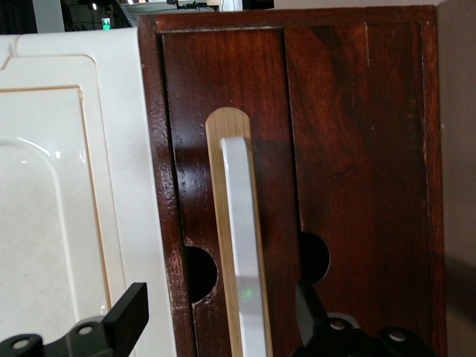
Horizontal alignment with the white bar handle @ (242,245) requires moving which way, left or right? Right for the white bar handle @ (242,245).
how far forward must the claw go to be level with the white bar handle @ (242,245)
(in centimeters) 0.5 centimetres.
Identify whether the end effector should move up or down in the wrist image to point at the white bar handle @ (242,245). The answer is up.
